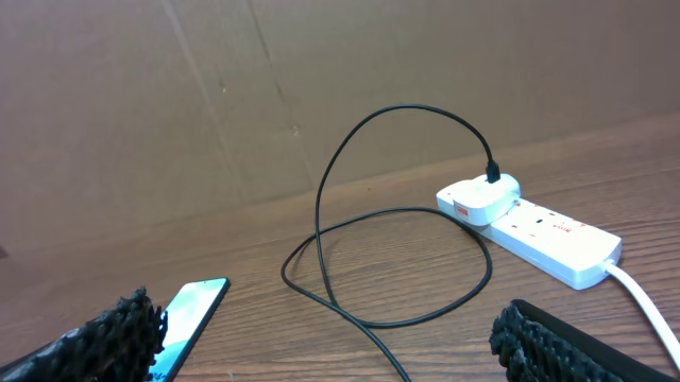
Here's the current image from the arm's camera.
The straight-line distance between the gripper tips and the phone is 394 mm.
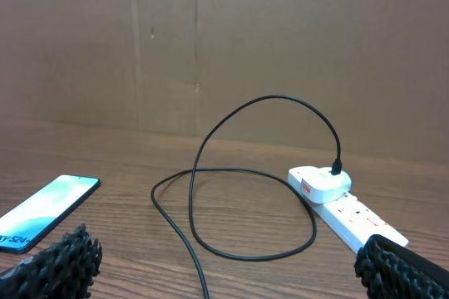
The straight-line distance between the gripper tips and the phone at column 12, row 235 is 368 mm.
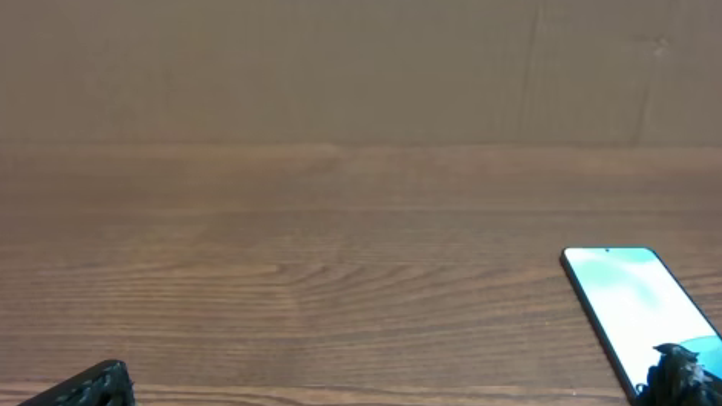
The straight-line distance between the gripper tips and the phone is 307 mm.
